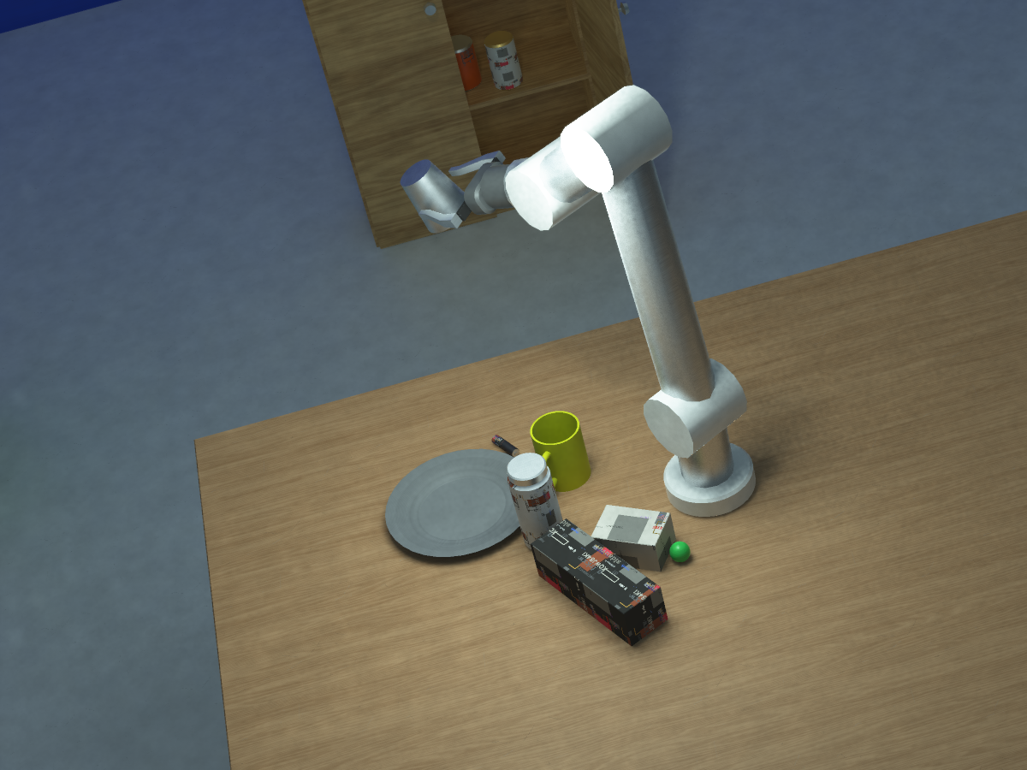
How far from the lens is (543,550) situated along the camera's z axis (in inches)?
127.14

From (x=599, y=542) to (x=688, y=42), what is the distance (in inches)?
111.10

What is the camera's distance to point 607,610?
3148 mm

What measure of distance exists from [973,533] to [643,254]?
1.975ft

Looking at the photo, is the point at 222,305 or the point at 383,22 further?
the point at 222,305

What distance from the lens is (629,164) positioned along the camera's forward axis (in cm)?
297.0

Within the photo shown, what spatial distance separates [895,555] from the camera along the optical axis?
125.09 inches

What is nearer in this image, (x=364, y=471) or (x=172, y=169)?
(x=364, y=471)

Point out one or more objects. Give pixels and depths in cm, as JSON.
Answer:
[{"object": "ball", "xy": [679, 551], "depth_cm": 323.1}, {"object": "box", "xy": [599, 582], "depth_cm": 316.1}]

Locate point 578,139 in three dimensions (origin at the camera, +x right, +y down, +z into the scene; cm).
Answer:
(8.4, -31.3, 297.2)

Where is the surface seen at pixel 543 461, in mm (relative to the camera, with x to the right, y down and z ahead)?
(42, 107, 3247)

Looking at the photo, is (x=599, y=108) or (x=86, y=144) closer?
(x=599, y=108)

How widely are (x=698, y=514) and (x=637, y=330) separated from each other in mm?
448

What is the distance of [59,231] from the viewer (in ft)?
18.82

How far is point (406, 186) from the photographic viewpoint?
3464 mm

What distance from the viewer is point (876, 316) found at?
3.56 meters

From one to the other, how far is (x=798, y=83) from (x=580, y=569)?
2647 mm

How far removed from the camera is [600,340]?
3.65 meters
